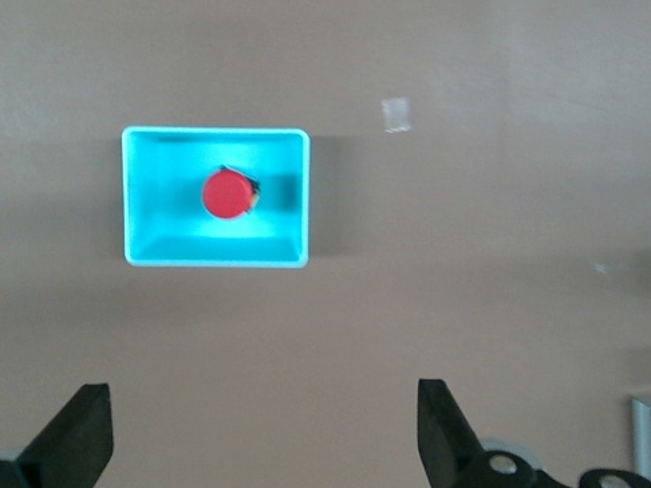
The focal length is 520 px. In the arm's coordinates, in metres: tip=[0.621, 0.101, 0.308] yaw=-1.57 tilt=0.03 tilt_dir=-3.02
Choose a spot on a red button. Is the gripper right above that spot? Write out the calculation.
Red button: pixel (227, 193)
Where the gripper would land: (288, 224)
Error right in the picture ≈ -0.044 m
Error up in the picture ≈ 0.037 m
Picture right, in the arm's axes = (cos(yaw), sin(yaw)) = (cos(-1.57), sin(-1.57)) = (0.001, -1.000)
Picture up, in the arm's axes = (-sin(yaw), cos(yaw)) = (1.000, 0.001)
Move = error right × picture right + error up × picture up = -0.044 × (0.001, -1.000) + 0.037 × (1.000, 0.001) = (0.037, 0.044) m
Goal = tip + move = (0.621, 0.101) + (0.037, 0.044) = (0.658, 0.145) m
Length of the move = √(0.037² + 0.044²) = 0.057 m
Lined up (within 0.02 m)? 0.057 ≥ 0.02, so no
